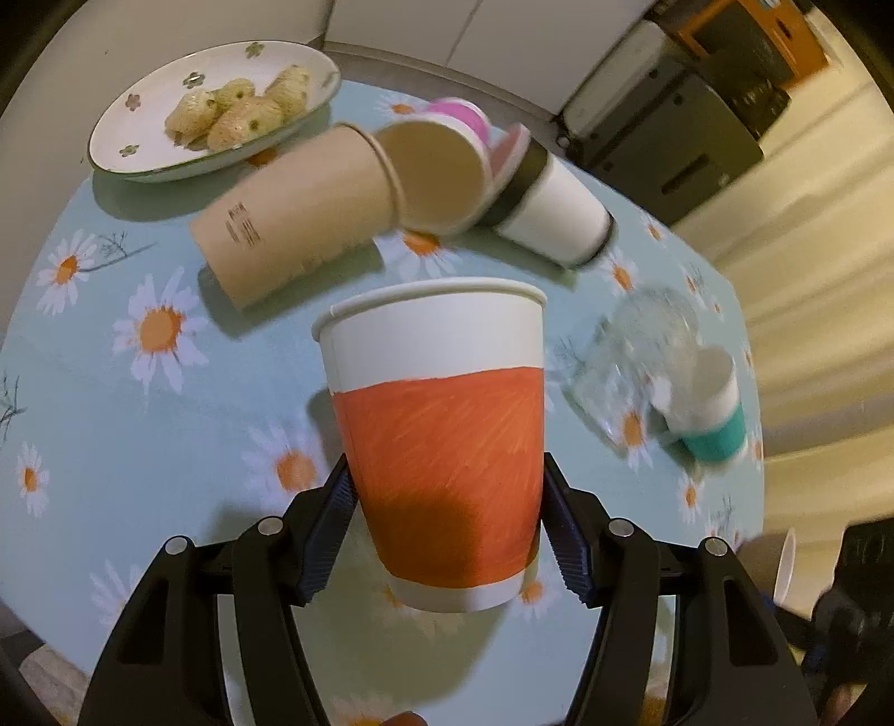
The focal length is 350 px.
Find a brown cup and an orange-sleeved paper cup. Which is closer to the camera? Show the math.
Brown cup: pixel (327, 195), depth ~ 12.3 cm
Orange-sleeved paper cup: pixel (433, 369), depth ~ 7.9 cm
Compare the depths: 7.9 < 12.3
Closer to the camera: orange-sleeved paper cup
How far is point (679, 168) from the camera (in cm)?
74.8
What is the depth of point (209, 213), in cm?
10.6
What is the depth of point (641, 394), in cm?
23.8
